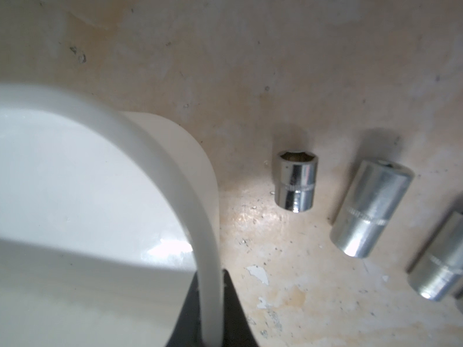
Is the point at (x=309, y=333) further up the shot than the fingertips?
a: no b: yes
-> a
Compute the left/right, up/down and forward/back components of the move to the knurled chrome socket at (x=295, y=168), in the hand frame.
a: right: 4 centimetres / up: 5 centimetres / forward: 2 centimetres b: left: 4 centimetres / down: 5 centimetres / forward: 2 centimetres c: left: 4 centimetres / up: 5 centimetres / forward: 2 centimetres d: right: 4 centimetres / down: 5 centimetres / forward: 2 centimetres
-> a
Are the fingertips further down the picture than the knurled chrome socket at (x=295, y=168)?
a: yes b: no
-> a
